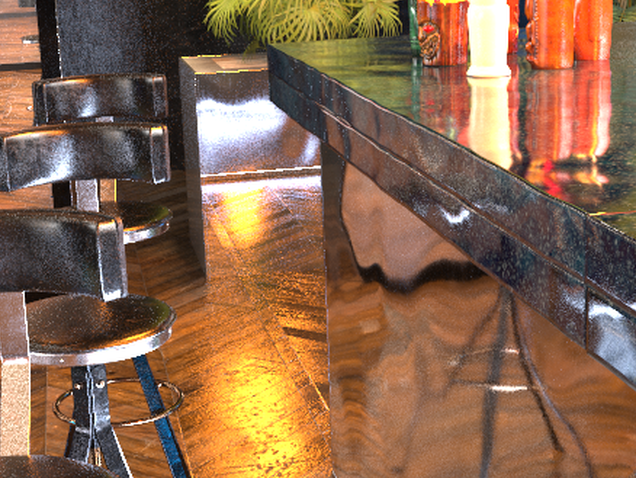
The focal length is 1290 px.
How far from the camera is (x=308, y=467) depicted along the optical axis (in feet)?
11.6

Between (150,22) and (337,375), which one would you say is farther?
(150,22)

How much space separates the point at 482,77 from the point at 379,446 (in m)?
0.91

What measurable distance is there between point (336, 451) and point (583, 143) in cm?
184

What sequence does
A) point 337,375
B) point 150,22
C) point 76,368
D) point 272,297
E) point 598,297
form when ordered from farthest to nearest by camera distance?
point 150,22
point 272,297
point 337,375
point 76,368
point 598,297

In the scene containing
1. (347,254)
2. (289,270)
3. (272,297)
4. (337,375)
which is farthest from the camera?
(289,270)

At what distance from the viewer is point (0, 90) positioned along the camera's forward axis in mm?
4889

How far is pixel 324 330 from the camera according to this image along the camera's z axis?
471 centimetres

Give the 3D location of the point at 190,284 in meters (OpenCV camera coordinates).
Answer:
(-0.53, 0.19, 5.37)

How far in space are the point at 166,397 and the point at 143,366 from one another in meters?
1.03

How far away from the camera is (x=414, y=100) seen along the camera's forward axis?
2.12 meters

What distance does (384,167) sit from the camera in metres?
2.09

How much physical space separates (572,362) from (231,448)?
2141 millimetres

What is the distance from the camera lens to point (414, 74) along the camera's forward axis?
245 cm

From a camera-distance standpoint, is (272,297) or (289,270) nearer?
(272,297)

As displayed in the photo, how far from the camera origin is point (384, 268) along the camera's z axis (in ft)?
8.71

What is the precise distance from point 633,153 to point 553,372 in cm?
33

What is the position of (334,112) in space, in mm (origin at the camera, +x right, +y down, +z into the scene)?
(31, -240, 2443)

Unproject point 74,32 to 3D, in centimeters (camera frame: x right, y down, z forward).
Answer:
(-144, -122, 756)

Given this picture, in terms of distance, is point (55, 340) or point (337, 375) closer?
point (55, 340)

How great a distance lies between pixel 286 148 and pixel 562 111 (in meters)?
3.48

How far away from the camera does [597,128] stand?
1777 millimetres

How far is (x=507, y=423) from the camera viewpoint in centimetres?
195
